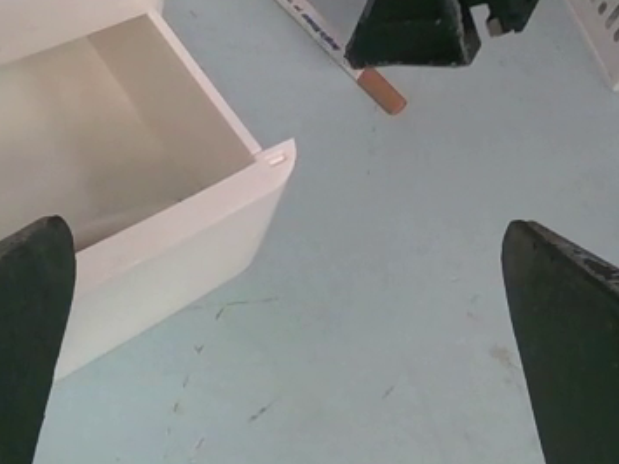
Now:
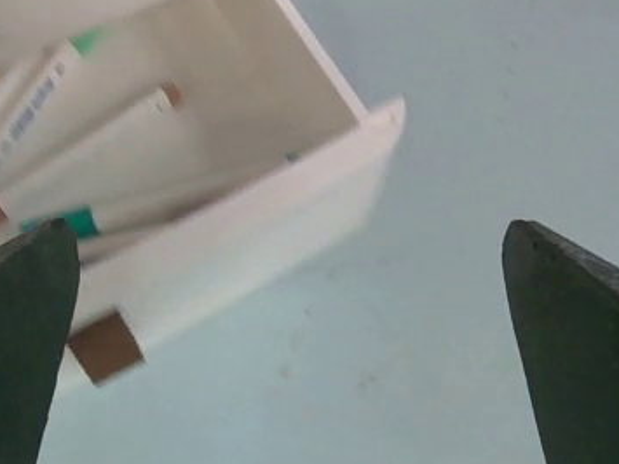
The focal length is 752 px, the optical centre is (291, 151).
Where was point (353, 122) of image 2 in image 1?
[249, 158]
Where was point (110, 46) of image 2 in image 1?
out of view
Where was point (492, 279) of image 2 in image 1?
[368, 314]
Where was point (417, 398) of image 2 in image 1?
[306, 426]
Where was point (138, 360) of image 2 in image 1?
hidden
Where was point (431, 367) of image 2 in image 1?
[317, 396]
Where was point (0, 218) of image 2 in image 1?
out of view
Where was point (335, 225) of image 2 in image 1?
[226, 263]
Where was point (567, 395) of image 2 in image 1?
on the gripper
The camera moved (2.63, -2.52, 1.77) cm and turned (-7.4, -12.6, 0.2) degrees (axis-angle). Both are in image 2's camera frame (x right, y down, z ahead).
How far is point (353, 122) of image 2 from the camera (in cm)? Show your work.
Same point in image 1: (249, 158)
Lens distortion: small
With the camera's turn undone = (249, 158) rotated by (7.4, 12.6, -0.2) degrees = (416, 59)
Shift in x = 416 - 353 = 63 px
Pixels from centre = 416 - 291 = 125 px
Depth = (focal length · move right - pixels from centre · move ahead) / shift = (752 · 2.63 - 125 · 1.77) / 63 = (1977.76 - 221.25) / 63 = 1756.51 / 63 = 27.9 cm
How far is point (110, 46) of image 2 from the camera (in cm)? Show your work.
Same point in image 1: out of view, so can't triangulate
Depth by eye ≈ 36.4 cm
